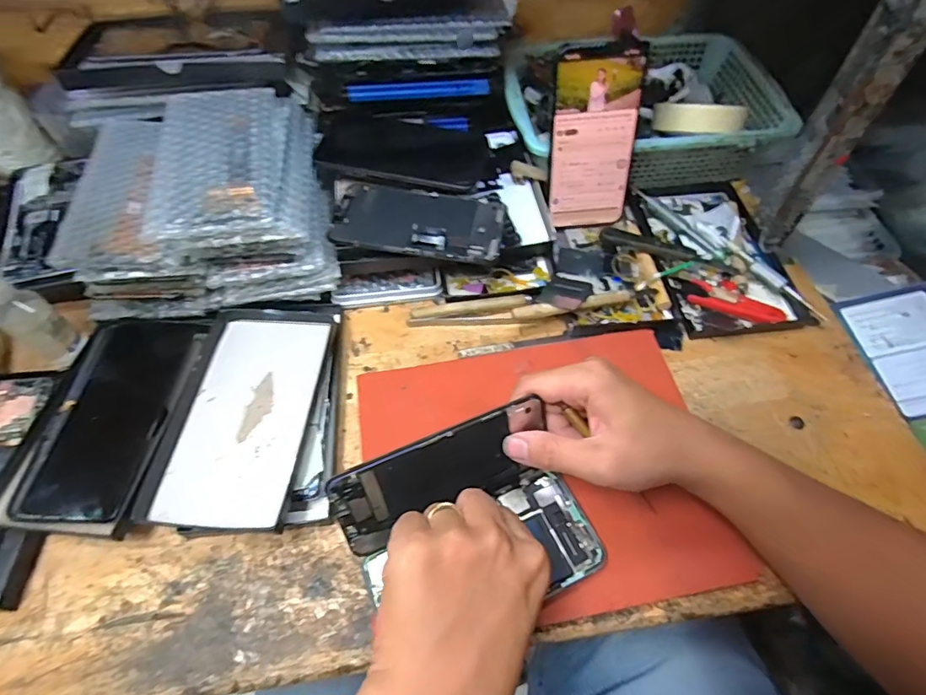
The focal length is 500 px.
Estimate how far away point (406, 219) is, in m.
0.425
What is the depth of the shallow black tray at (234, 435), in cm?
38.4
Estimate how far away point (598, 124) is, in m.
0.458
